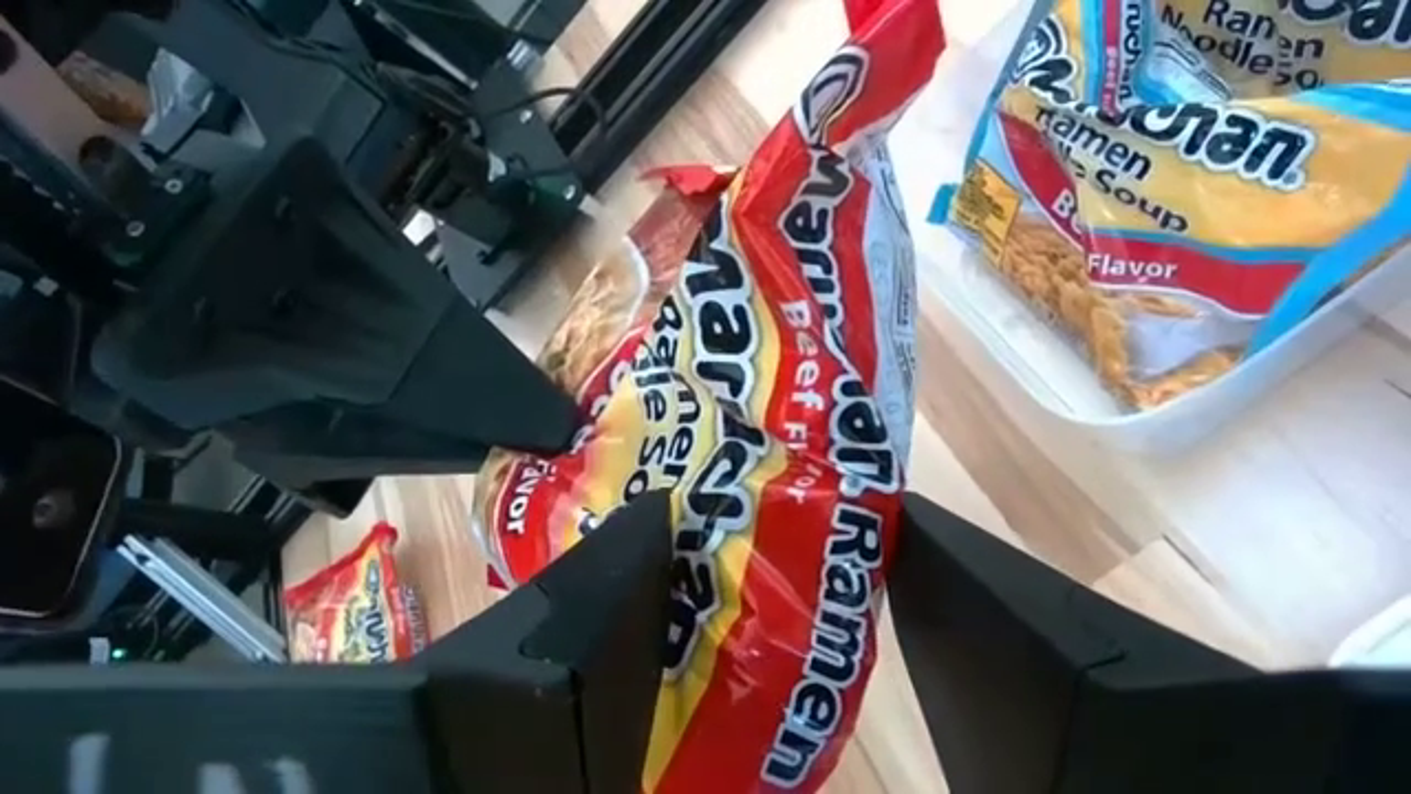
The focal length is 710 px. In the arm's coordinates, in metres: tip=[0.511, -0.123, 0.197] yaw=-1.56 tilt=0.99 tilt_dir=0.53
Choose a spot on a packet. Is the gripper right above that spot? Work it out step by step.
Packet: at (770, 508)
Where the gripper would land: (779, 520)
Offset right in the picture ≈ 0.008 m
Offset up in the picture ≈ -0.003 m
Picture right, in the arm's axes = (cos(yaw), sin(yaw)) = (cos(-1.56), sin(-1.56)) = (0.011, -1.000)
Picture up, in the arm's axes = (-sin(yaw), cos(yaw)) = (1.000, 0.011)
Move = offset right × picture right + offset up × picture up = 0.008 × (0.011, -1.000) + (-0.003) × (1.000, 0.011) = (-0.003, -0.008) m
Target = tip + move = (0.511, -0.123) + (-0.003, -0.008) = (0.508, -0.131) m
Length of the move = √((-0.003)² + (-0.008)²) = 0.009 m
Lined up (within 0.02 m)? 0.009 < 0.02, so yes
